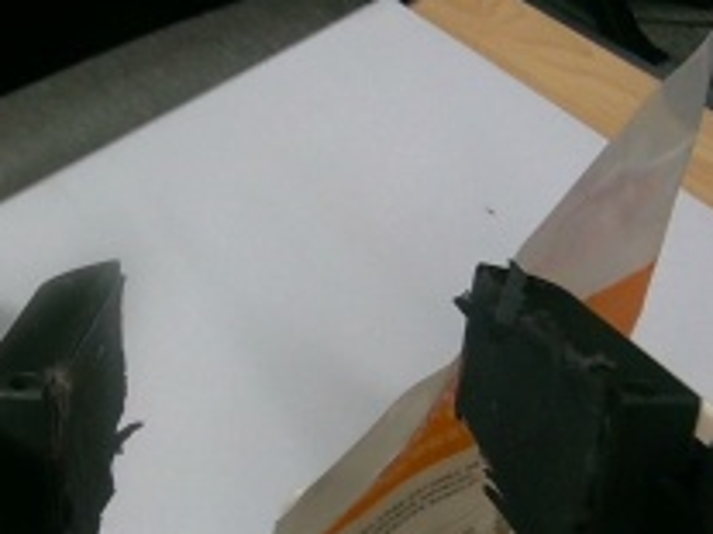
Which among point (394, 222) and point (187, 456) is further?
point (394, 222)

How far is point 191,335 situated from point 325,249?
0.084m

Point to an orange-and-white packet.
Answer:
[397,487]

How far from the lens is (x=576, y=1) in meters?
1.566

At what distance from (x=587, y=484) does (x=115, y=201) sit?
14.95 inches

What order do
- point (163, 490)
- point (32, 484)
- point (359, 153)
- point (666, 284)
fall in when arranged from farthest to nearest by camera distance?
point (359, 153)
point (666, 284)
point (163, 490)
point (32, 484)

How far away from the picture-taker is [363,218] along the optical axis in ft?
1.341

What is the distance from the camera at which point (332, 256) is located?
395 millimetres

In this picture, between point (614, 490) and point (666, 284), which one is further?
point (666, 284)

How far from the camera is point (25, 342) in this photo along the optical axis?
7.6 cm

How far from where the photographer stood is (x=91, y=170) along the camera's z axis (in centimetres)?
43.0

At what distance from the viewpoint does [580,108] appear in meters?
0.488

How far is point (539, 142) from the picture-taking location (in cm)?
44.1

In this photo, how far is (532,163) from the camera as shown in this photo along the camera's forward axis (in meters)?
0.432

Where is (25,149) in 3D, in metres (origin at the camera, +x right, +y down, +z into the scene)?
(-0.625, -0.224, 1.338)

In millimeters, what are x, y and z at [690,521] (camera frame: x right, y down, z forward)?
(30, 24, 75)

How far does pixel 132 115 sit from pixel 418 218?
1113 millimetres

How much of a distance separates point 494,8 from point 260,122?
20.3 centimetres
